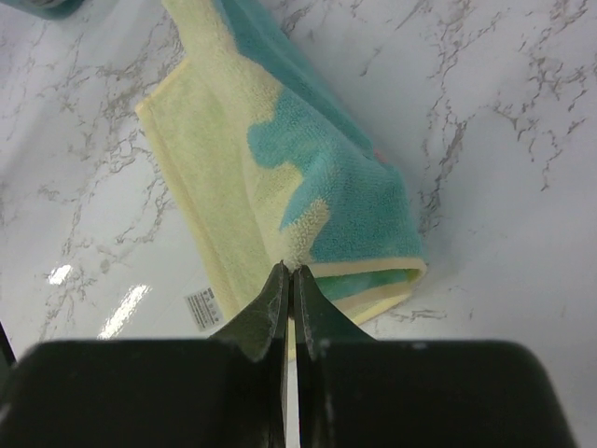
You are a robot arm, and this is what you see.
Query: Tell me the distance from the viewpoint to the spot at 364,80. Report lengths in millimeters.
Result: 237 mm.
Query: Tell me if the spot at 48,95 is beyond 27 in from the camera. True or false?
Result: False.
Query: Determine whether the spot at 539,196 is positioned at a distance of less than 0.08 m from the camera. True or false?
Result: False.
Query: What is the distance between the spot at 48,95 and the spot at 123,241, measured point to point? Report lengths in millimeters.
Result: 208 mm.
